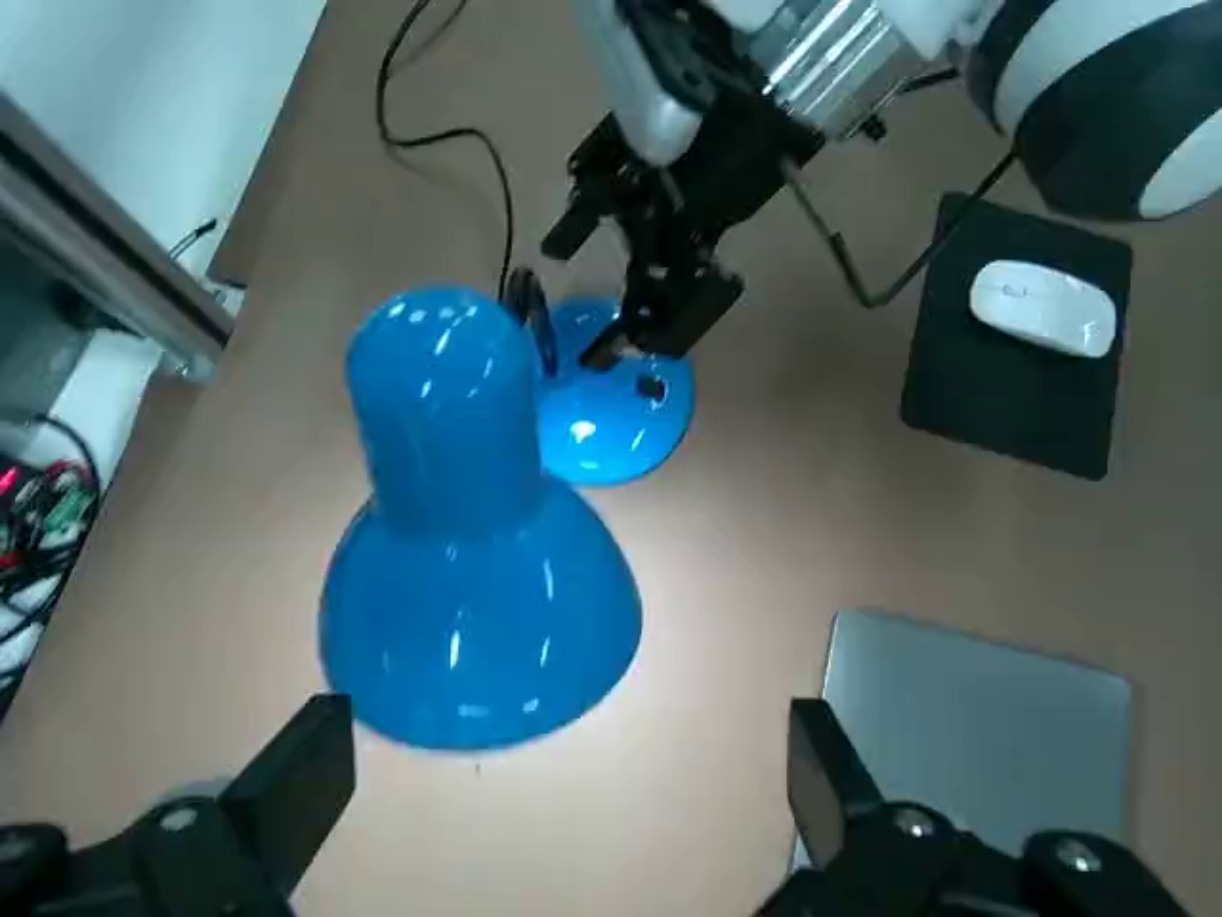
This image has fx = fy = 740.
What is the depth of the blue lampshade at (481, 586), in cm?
21.3
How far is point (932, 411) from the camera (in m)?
0.55
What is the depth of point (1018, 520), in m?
0.53
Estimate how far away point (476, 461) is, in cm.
20.3
